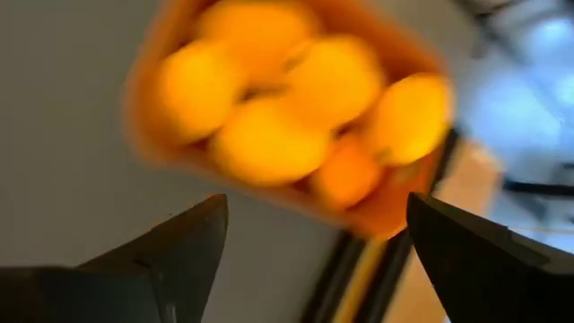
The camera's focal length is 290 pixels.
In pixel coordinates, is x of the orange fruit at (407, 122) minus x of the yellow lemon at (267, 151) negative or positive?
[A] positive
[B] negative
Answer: [A] positive
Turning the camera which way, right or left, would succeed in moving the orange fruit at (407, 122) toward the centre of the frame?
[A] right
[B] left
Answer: [A] right
